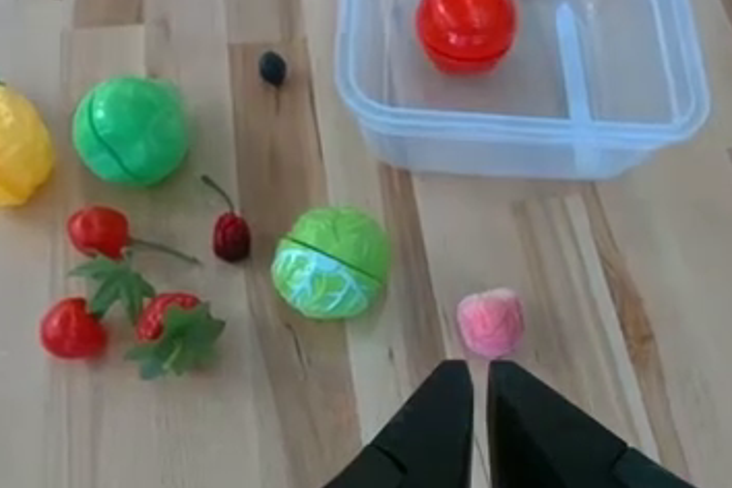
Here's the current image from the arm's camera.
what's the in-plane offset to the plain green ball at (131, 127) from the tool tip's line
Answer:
Left: 14.5 centimeters / up: 1.7 centimeters.
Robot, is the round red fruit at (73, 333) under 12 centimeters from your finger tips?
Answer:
No.
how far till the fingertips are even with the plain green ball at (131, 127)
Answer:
20.9 centimeters.
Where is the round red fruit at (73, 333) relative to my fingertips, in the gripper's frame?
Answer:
Left: 16.2 centimeters / down: 6.3 centimeters / forward: 16.2 centimeters.
